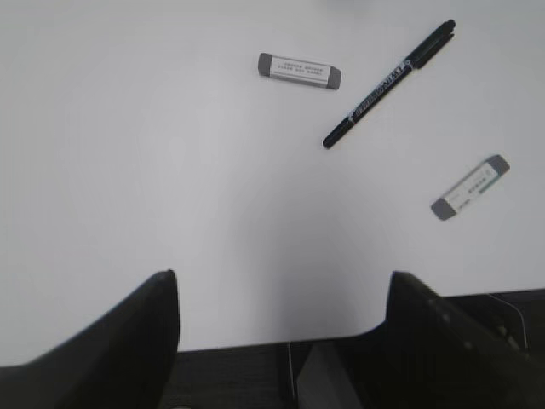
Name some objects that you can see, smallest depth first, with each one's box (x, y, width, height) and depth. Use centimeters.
1. gray and white eraser: [258, 53, 83, 36], 32.2 cm
2. gray and white eraser: [431, 155, 79, 66], 32.3 cm
3. black marker pen: [323, 20, 133, 129], 32.5 cm

